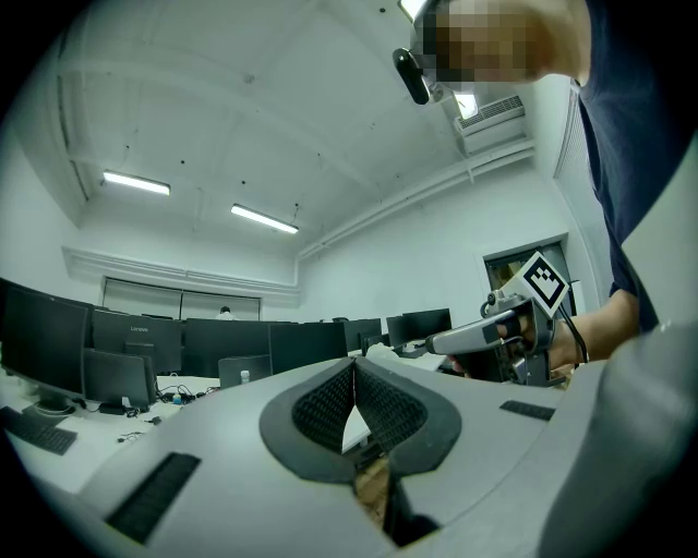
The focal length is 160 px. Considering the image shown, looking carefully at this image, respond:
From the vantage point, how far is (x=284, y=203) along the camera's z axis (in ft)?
9.806

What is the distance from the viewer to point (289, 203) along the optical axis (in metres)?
3.017

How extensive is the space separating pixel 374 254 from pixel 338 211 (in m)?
1.302

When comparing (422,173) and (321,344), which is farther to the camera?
(422,173)

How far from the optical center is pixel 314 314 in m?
3.972

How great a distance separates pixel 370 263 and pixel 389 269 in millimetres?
446

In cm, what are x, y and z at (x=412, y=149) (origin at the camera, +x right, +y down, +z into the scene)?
(92.1, -186.3, 195.0)

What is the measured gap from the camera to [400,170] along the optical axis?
233.5 cm

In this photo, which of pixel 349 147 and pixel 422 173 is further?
pixel 422 173

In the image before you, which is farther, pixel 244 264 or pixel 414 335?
pixel 244 264

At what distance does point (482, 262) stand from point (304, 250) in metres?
3.623

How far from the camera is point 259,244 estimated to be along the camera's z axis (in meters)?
3.656

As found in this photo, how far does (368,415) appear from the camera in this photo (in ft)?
0.275

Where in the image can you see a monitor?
(137, 338)

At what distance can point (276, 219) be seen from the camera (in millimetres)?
2616

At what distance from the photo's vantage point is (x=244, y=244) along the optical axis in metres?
3.412

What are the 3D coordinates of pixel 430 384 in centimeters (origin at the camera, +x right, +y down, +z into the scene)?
(3.7, 5.0, 6.4)

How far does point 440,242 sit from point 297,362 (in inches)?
91.34
